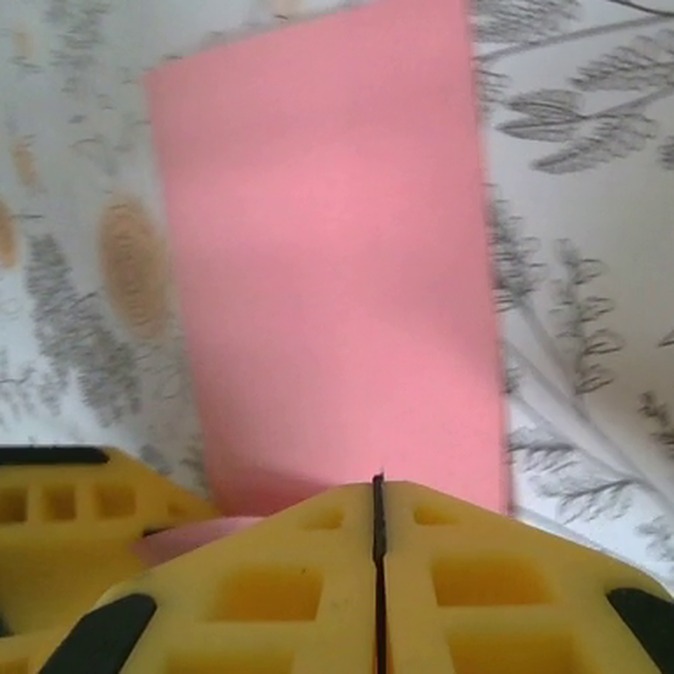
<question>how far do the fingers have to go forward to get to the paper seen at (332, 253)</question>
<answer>52 mm</answer>
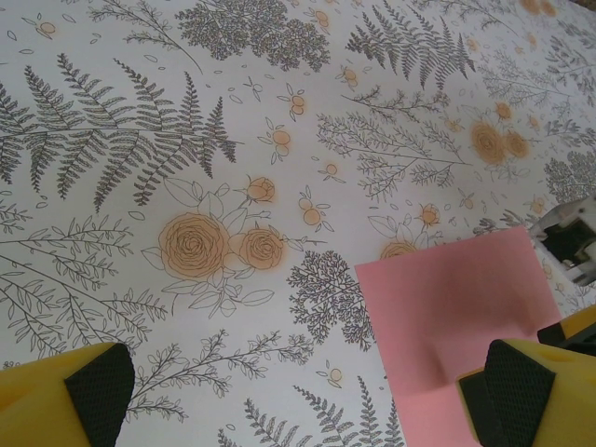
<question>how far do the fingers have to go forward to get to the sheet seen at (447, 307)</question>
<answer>147 mm</answer>
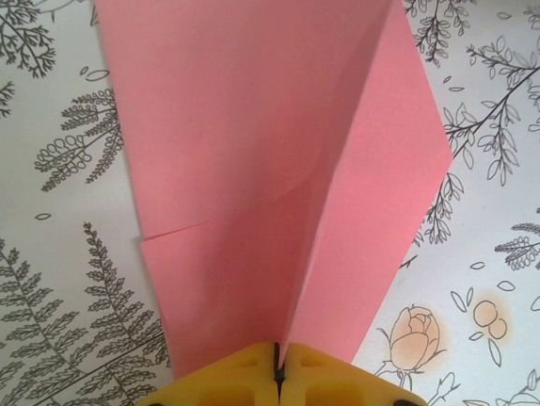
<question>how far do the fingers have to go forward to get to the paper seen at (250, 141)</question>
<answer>34 mm</answer>
